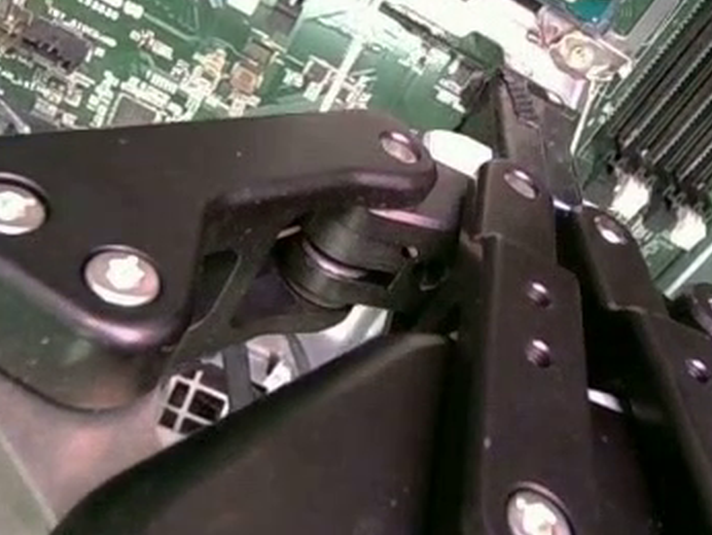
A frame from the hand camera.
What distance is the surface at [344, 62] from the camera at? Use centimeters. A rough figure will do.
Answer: 22
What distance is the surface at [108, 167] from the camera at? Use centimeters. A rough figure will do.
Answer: 9
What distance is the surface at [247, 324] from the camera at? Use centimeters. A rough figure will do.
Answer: 11
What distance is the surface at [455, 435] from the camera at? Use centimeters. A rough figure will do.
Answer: 8
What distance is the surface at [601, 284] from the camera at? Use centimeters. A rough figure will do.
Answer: 11
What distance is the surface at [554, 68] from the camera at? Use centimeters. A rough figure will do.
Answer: 21
